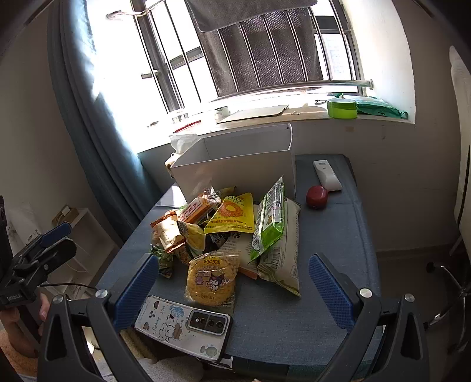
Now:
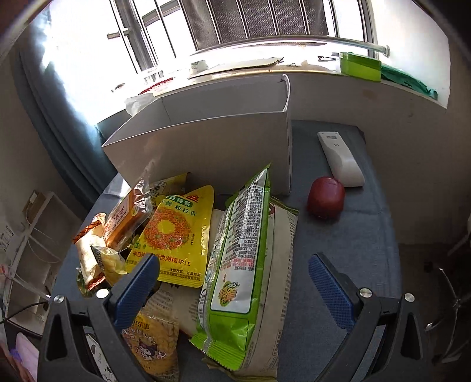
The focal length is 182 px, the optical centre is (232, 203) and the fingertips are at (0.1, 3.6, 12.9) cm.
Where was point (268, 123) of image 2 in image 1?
[279, 158]
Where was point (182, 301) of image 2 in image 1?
[241, 244]
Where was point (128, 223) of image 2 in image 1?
[203, 209]
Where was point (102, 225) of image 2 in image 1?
[176, 215]
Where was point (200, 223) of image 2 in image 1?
[247, 209]
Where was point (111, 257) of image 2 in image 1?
[194, 226]
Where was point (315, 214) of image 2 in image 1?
[311, 205]
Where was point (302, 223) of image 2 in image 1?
[303, 210]
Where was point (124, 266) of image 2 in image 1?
[203, 231]
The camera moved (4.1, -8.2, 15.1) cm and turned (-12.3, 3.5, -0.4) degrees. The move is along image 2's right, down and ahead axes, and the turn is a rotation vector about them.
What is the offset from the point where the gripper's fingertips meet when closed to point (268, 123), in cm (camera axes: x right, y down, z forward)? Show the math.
Match in image 1: (279, 158)
Lens distortion: too large to triangulate
Estimated depth: about 16.3 cm
Right of the camera: about 3.5 cm
Down from the camera: about -7.8 cm
From the fingertips = (right, down, depth) - fingertips = (3.5, -7.8, 16.3) - (0.1, 3.6, 12.9) = (3.4, -11.4, 3.4) cm
Between the fingers? no
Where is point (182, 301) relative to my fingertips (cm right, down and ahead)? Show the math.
Match in image 1: (241, 244)
Lens distortion: too large to triangulate
Estimated depth: about 13.7 cm
Right of the camera: about -4.3 cm
Down from the camera: about 8.5 cm
From the fingertips = (right, down, depth) - fingertips = (-4.3, 8.5, 13.7) - (0.1, 3.6, 12.9) = (-4.4, 4.9, 0.8) cm
Between the fingers? no
